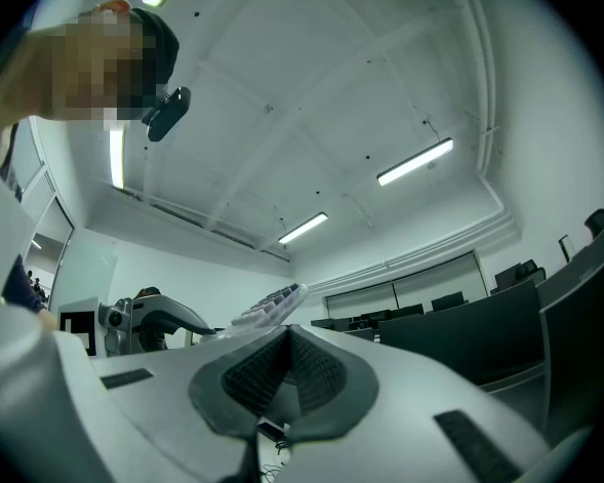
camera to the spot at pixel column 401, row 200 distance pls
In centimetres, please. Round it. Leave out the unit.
300
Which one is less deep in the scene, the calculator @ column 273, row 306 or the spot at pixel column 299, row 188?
calculator @ column 273, row 306
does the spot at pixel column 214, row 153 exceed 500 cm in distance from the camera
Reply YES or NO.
NO
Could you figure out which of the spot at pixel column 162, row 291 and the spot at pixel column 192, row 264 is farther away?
spot at pixel column 192, row 264
